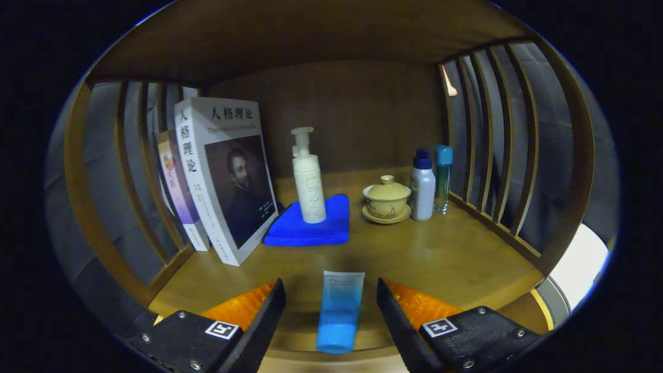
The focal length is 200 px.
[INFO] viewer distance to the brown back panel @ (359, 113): 15 in.
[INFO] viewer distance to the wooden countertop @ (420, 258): 9 in.
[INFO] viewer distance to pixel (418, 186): 12 in.
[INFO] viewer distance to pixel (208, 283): 8 in.
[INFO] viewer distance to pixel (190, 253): 10 in.
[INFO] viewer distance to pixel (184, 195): 10 in.
